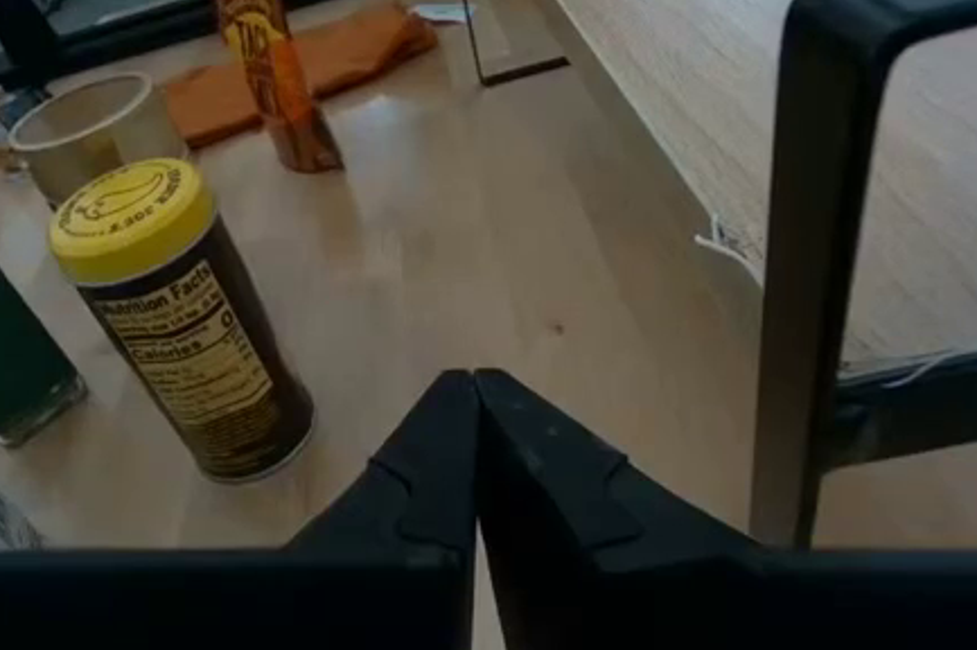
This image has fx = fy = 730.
Are the gripper fingertips closer than 6 cm to the yellow-lidded jar seen at (143, 249)?
Answer: Nope.
